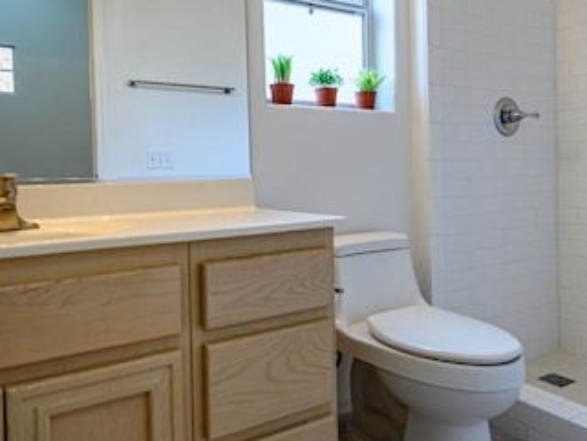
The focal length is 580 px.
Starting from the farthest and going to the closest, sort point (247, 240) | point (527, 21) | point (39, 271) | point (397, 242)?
point (527, 21), point (397, 242), point (247, 240), point (39, 271)

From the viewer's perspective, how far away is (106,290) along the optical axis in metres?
1.20

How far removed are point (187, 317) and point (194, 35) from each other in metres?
0.97

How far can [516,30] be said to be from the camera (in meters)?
2.41

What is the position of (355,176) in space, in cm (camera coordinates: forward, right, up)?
(218, 24, 17)

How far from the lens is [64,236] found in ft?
4.32

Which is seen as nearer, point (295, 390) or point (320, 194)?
point (295, 390)

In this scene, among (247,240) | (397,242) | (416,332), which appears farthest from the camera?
(397,242)

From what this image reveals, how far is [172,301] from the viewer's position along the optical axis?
127cm

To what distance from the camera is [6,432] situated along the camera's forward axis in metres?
1.14

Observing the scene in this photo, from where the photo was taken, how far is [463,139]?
230 centimetres

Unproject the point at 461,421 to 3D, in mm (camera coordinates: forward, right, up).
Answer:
(1549, 464, -551)

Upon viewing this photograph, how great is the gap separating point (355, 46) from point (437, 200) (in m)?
0.71

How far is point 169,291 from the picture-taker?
1.26 m

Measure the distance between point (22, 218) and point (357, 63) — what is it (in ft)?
4.39

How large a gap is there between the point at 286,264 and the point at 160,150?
2.14 feet

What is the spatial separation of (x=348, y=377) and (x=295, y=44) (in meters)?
1.27

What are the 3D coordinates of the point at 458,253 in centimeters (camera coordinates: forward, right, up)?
(231, 68, -14)

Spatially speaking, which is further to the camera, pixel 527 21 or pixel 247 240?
pixel 527 21

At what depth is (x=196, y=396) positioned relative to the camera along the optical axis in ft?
4.29

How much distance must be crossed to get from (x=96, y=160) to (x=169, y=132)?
0.22 m

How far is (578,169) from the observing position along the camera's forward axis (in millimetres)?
2512

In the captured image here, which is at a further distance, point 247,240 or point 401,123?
point 401,123
